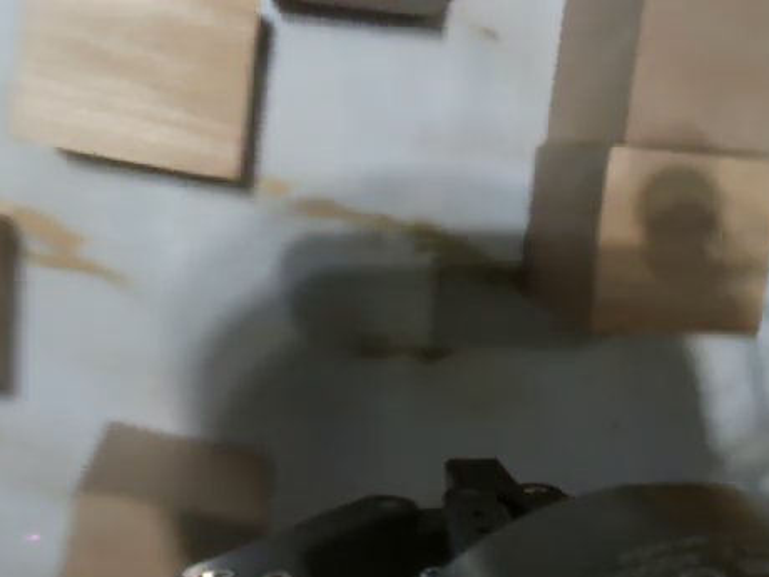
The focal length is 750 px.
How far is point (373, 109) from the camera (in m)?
0.269
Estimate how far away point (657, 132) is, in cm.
22.5
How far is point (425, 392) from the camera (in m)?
0.296
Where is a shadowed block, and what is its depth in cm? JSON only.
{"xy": [652, 231], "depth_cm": 23.2}
